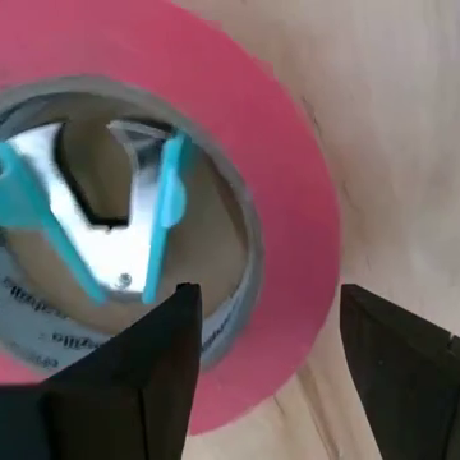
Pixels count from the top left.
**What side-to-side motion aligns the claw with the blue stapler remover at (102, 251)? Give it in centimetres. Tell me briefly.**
4.6 cm to the left, roughly.

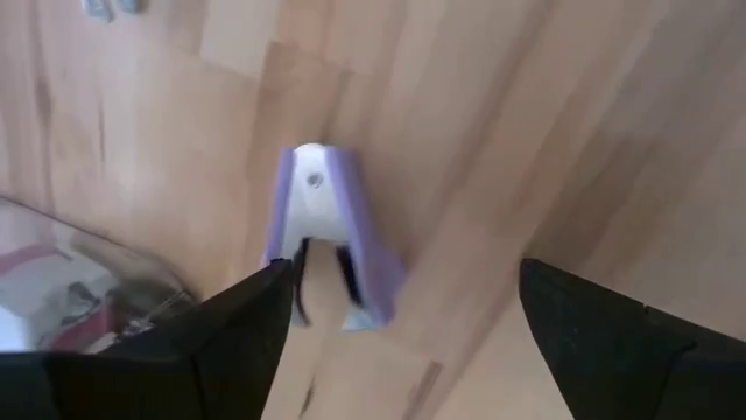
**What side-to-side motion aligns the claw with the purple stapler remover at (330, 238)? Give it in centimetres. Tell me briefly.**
2.3 cm to the left, roughly.

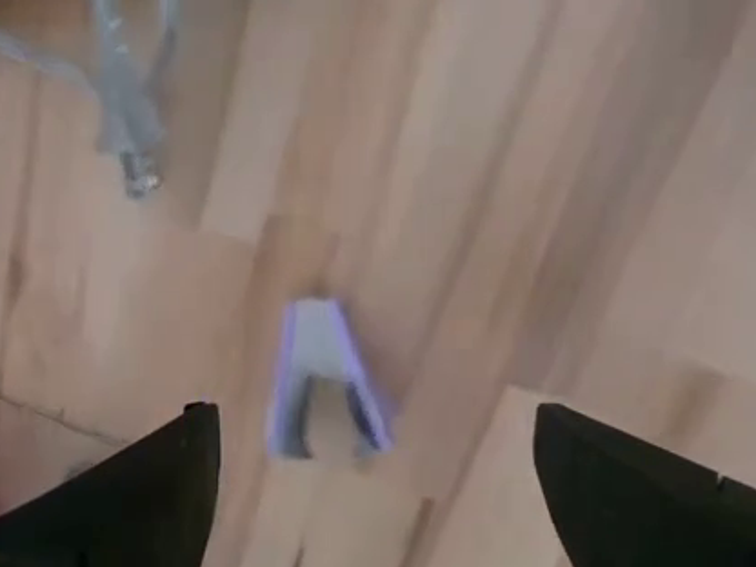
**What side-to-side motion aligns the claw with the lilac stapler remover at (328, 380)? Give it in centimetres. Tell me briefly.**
1.1 cm to the left, roughly.

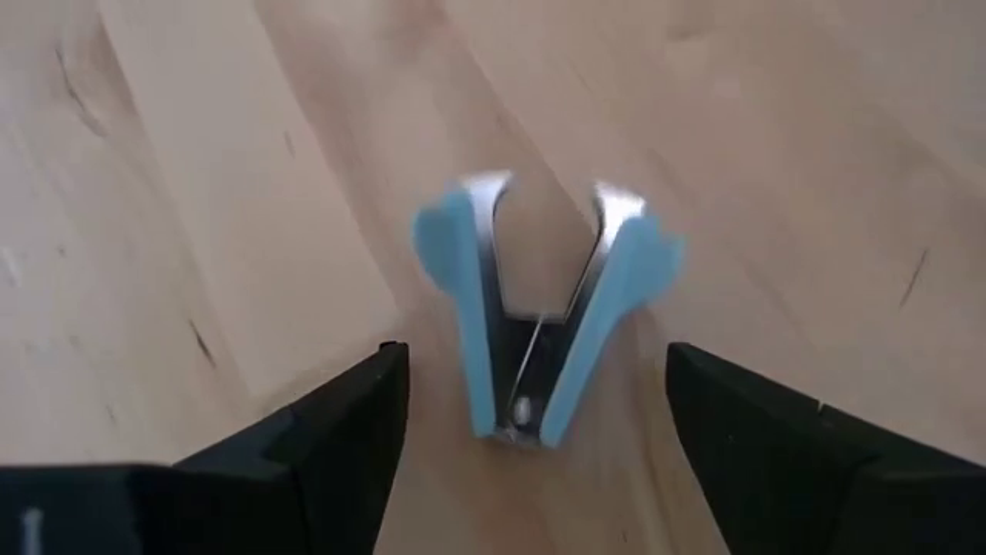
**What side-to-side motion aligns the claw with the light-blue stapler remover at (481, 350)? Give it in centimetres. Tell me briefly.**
1.3 cm to the left, roughly.

